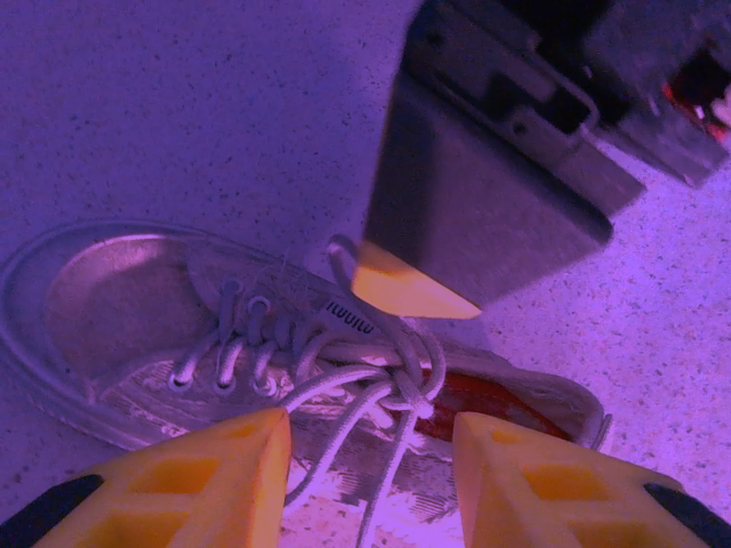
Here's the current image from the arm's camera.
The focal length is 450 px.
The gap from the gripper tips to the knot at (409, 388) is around 0.052 meters.
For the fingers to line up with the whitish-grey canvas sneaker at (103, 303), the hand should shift 0.106 meters left.
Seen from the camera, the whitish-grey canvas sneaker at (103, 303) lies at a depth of 0.174 meters.
